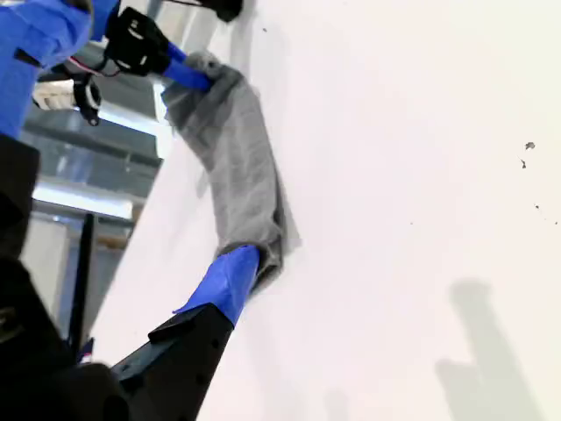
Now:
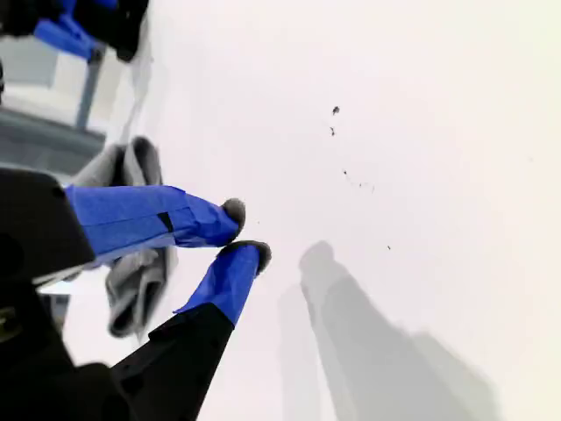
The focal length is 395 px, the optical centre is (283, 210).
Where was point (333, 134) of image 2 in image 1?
[524, 167]
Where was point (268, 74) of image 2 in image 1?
[437, 86]
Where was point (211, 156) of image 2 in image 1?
[349, 148]
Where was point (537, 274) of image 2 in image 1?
out of view
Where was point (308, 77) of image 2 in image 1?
[494, 103]
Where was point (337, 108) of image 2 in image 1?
[532, 144]
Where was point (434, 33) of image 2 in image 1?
out of view
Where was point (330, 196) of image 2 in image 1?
[514, 224]
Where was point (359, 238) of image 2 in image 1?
[549, 270]
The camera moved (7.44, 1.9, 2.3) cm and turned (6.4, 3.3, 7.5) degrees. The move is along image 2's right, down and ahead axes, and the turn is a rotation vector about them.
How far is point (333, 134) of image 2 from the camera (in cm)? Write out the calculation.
In image 1: (524, 167)
Lens distortion: small
Without the rotation = (524, 167) rotated by (-6.4, -3.3, -7.5) degrees = (487, 184)
Parallax in x = 487 - 333 = 154 px
Pixels from centre = 487 - 283 = 204 px
Depth = (focal length * move right - pixels from centre * move ahead) / parallax = (395 * 7.44 - 204 * 2.3) / 154 = (2938.8 - 469.2) / 154 = 2469.6 / 154 = 16.0 cm
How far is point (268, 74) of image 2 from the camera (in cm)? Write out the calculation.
In image 1: (437, 86)
Lens distortion: small
Without the rotation = (437, 86) rotated by (-6.4, -3.3, -7.5) degrees = (394, 118)
Parallax in x = 394 - 268 = 126 px
Pixels from centre = 394 - 283 = 111 px
Depth = (focal length * move right - pixels from centre * move ahead) / parallax = (395 * 7.44 - 111 * 2.3) / 126 = (2938.8 - 255.3) / 126 = 2683.5 / 126 = 21.3 cm
